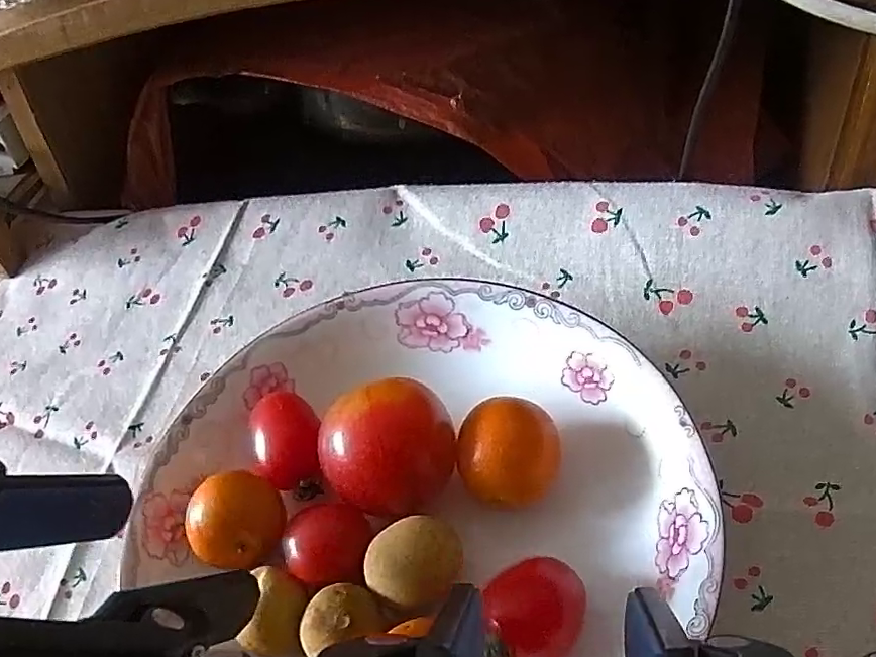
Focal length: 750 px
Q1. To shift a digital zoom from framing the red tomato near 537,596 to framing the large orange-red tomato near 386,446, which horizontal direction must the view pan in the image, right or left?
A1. left

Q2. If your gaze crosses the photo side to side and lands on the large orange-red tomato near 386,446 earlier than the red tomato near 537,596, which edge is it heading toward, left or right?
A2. right

